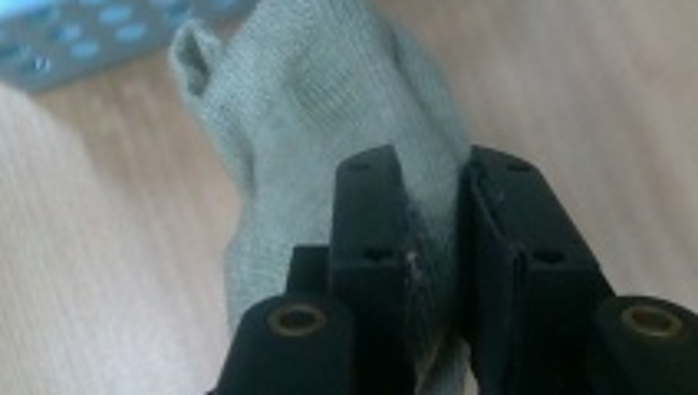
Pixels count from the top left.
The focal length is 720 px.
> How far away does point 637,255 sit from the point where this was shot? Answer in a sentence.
In camera coordinates, point 637,255 has a depth of 22.8 cm.
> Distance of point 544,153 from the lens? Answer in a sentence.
The depth of point 544,153 is 23.2 cm.
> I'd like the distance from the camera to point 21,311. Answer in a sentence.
Point 21,311 is at a depth of 22.5 cm.
